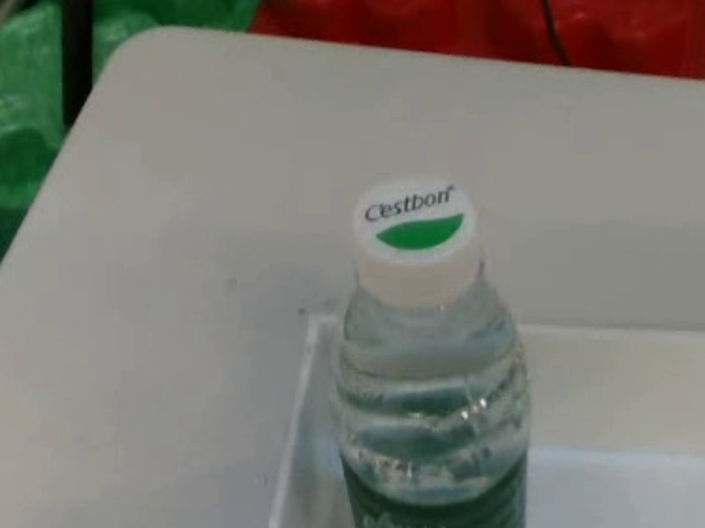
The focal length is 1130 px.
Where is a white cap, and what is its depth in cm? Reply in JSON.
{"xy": [420, 252], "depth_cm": 27.3}
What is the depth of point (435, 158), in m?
0.559
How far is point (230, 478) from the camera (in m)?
0.460
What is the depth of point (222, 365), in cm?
49.1
